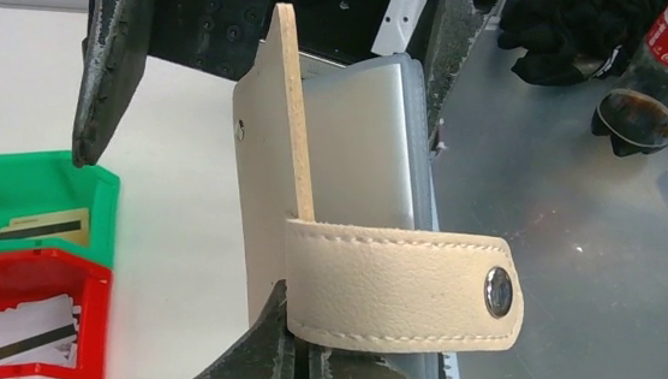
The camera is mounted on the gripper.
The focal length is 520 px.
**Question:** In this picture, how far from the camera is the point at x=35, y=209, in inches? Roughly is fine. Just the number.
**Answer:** 23

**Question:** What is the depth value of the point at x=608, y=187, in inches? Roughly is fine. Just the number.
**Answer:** 28

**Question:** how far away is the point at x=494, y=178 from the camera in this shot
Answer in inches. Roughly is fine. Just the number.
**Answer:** 27

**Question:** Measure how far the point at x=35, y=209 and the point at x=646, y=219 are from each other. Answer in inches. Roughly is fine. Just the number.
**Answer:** 29

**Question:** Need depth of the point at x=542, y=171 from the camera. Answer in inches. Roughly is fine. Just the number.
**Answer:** 28

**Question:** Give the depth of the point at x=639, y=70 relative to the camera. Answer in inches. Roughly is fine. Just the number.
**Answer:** 27

